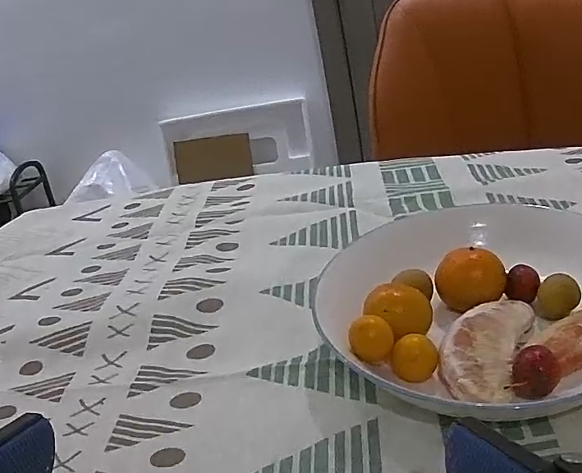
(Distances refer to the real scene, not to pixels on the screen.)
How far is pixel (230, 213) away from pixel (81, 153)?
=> 1561 mm
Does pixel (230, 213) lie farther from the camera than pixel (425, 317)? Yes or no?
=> Yes
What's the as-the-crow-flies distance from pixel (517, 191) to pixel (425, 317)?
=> 234 mm
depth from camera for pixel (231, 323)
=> 403 mm
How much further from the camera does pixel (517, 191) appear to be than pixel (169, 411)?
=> 176 mm
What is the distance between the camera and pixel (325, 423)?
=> 301 mm
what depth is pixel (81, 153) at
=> 1971 mm
